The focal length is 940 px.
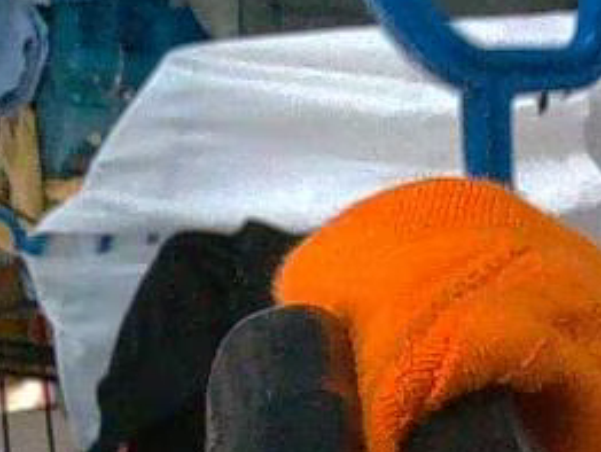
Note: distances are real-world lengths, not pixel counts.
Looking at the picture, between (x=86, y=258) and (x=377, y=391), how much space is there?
0.72 m

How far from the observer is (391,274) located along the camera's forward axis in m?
0.08

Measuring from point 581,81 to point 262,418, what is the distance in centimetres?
14.7

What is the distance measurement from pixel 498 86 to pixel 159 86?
0.59m

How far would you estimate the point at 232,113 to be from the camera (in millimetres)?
774

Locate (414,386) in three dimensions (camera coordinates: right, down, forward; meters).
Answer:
(0.008, 0.012, 0.069)

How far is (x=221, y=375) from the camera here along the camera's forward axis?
0.08 metres

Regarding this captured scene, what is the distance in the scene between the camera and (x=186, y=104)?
2.501 feet

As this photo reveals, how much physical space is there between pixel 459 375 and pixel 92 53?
1.03 metres

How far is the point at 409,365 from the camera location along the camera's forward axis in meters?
0.07

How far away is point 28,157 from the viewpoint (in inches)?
43.66

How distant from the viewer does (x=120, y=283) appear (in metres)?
0.77

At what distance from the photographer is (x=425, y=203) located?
3.68 inches

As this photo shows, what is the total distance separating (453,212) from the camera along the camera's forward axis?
0.09m

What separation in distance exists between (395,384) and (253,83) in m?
0.72

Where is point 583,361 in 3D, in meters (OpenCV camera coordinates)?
(0.023, 0.011, 0.076)

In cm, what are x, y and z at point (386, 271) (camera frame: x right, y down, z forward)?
(0.8, 0.4, 8.5)

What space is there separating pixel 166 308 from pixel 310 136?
225mm
